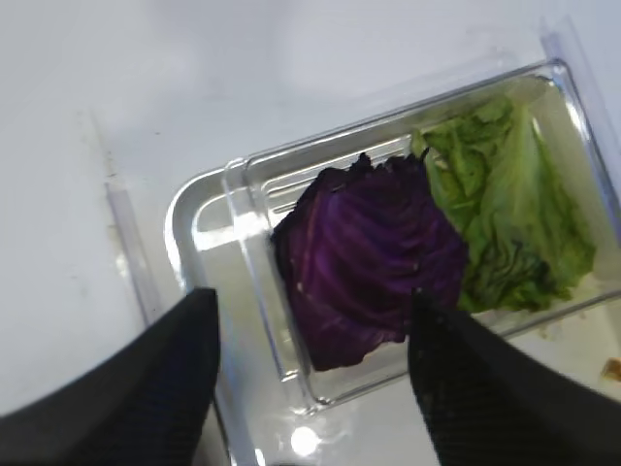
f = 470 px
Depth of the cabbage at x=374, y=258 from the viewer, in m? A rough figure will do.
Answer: 0.25 m
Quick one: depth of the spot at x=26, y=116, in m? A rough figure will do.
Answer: 0.29 m
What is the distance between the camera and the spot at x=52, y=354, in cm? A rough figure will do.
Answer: 28 cm
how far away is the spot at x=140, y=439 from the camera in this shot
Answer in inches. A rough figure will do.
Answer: 3 in
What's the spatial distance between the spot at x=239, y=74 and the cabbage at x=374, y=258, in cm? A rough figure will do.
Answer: 15 cm
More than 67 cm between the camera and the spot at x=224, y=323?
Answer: no
